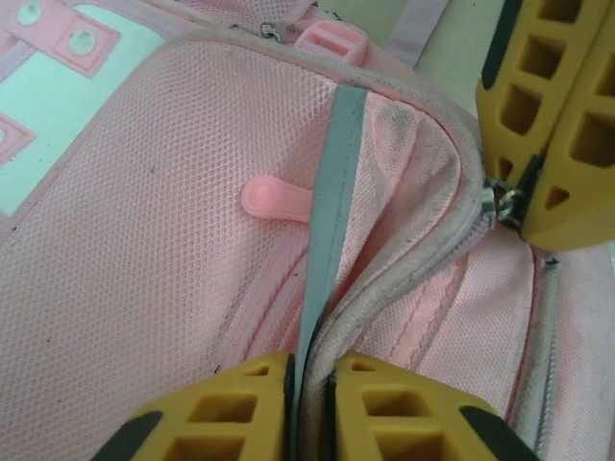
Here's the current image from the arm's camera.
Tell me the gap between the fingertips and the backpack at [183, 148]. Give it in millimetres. 75 mm
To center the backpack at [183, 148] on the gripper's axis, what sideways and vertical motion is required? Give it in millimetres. 40 mm to the left and 44 mm up
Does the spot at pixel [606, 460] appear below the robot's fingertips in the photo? Yes
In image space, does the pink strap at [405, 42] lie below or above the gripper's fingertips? Above
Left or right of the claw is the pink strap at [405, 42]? Right
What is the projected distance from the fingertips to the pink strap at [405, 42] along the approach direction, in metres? 0.223 m
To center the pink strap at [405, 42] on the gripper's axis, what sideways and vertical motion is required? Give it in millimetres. 65 mm to the right and 74 mm up
